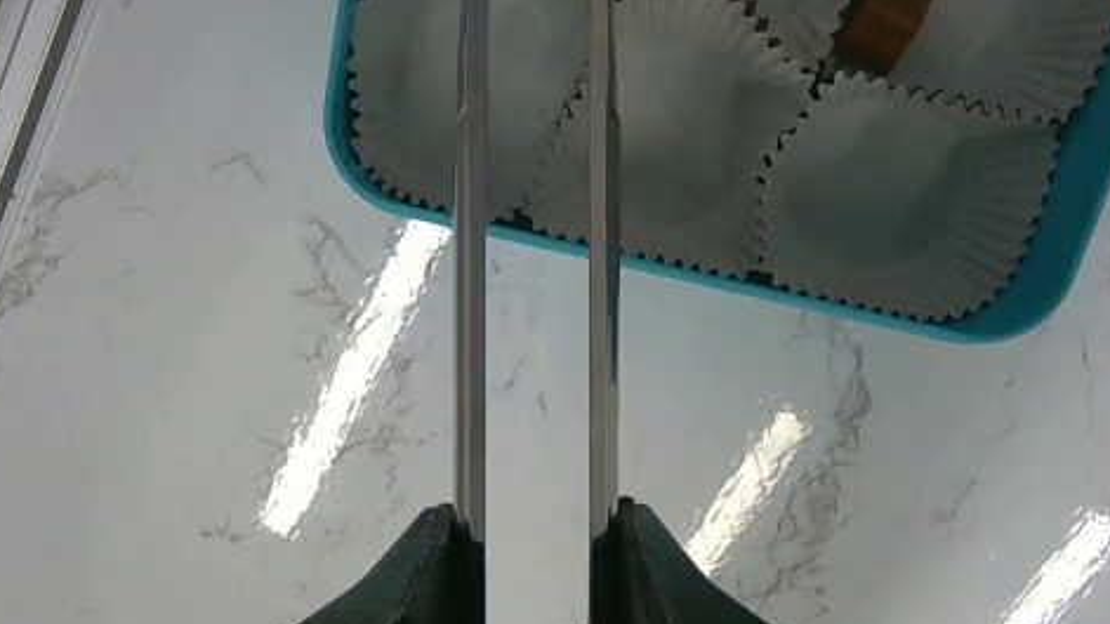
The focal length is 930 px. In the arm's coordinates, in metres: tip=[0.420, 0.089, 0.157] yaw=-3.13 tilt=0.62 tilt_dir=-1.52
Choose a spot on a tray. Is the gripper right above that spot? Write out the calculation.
Tray: at (1101, 144)
Going straight down, the gripper lands at: (553, 355)
Error right in the image ≈ 0.133 m
Error up in the image ≈ 0.061 m
Image right, in the arm's axes = (cos(yaw), sin(yaw)) = (cos(-3.13), sin(-3.13)) = (-1.000, -0.012)
Image up, in the arm's axes = (-sin(yaw), cos(yaw)) = (0.012, -1.000)
Move = error right × image right + error up × image up = 0.133 × (-1.000, -0.012) + 0.061 × (0.012, -1.000) = (-0.132, -0.063) m
New position = tip + move = (0.420, 0.089) + (-0.132, -0.063) = (0.288, 0.026) m
Length of the move = √((-0.132)² + (-0.063)²) = 0.146 m
Lined up (within 0.02 m)? 0.146 ≥ 0.02, so no
